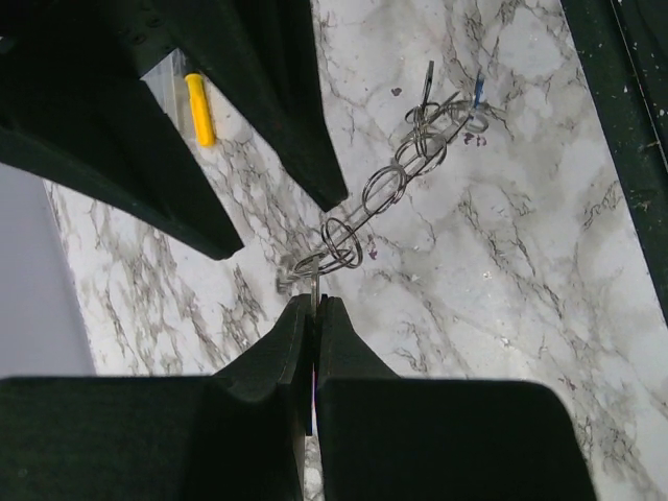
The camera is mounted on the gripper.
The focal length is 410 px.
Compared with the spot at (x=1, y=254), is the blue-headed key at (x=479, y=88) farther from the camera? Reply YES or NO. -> NO
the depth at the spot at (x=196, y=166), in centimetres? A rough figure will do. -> 16 centimetres
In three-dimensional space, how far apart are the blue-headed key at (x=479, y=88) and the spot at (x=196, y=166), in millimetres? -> 265 millimetres
